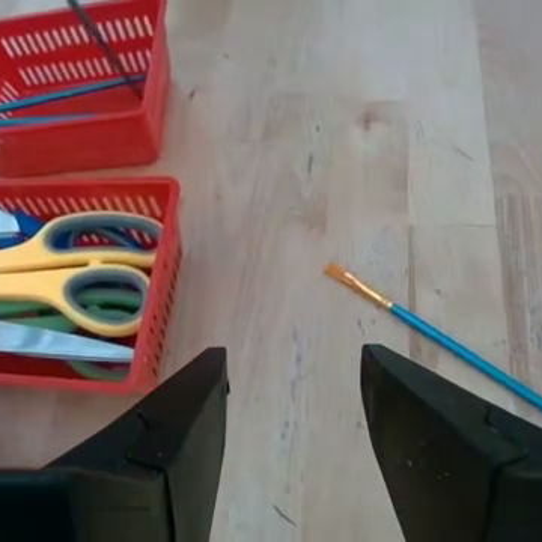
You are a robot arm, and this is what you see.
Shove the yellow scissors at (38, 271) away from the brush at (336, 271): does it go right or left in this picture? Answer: left
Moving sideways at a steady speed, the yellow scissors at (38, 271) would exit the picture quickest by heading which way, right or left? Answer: left
